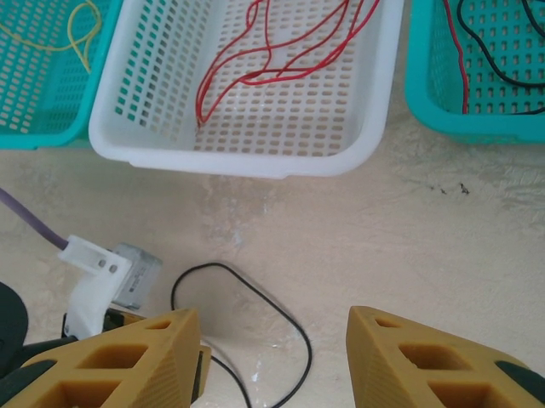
Left or right of the gripper: the teal basket at column 502, row 102?
(A) left (B) right
Answer:
B
What forward advance puts the fingertips level with the teal basket at column 502, row 102?
(A) 0.229 m (B) 0.538 m (C) 0.351 m
Answer:
A
Q: how far are the fingertips from the white basket at column 317, row 125?
(A) 0.143 m (B) 0.531 m (C) 0.074 m (D) 0.275 m
Answer:
D
What's the image-vertical offset of the teal basket at column 502, row 102 from the gripper's line in the wrist camera?
(A) up by 0.020 m (B) down by 0.020 m
Answer:
A
